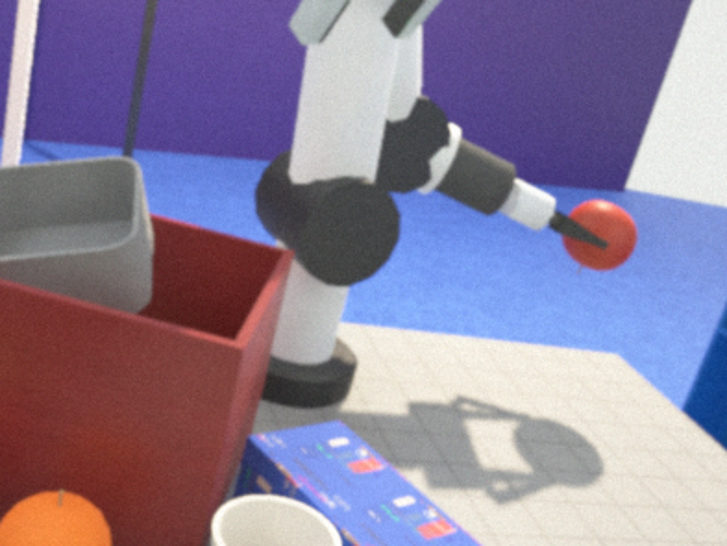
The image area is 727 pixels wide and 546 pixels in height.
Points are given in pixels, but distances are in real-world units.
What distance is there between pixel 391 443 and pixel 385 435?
0.012 m

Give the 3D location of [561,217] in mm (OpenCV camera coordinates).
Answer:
(201, -56, 943)

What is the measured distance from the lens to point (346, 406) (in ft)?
2.878

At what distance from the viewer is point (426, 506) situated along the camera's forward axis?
60.5cm

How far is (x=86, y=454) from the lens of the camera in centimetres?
57.5

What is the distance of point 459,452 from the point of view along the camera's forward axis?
0.848 m

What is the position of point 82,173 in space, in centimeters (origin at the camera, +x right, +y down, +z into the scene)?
(-20.6, -7.3, 66.8)

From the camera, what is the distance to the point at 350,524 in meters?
0.564

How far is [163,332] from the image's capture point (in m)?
0.544

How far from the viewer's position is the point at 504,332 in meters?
2.928

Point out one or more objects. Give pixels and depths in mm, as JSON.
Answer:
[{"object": "bin", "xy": [60, 223], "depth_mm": 691}]

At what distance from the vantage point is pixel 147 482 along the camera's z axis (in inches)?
22.73
